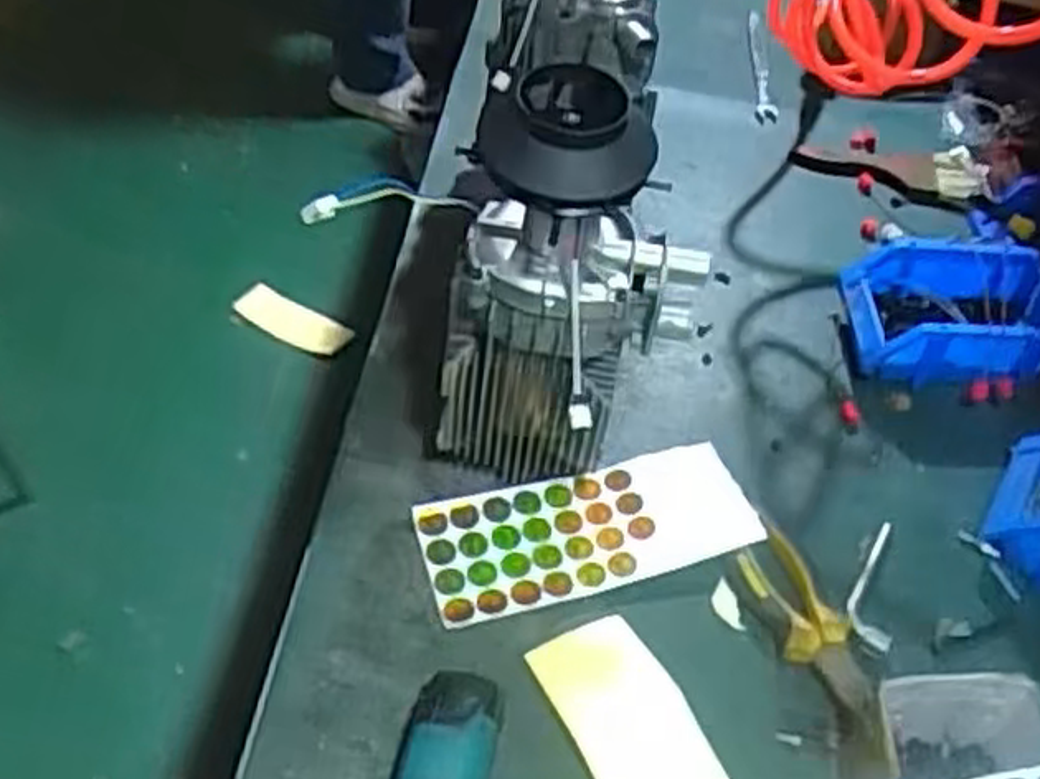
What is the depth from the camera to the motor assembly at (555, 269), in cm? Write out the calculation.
Opposite edges: (600, 66), (544, 478)
True size across the line of sight ≈ 28.3 cm
Size in pixels = √((600 − 544)² + (478 − 66)²) = 416 px
Focal length ≈ 1160 px
Depth = focal length × true size / size in pixels = 1160 × 28.3 / 416 = 78.9 cm
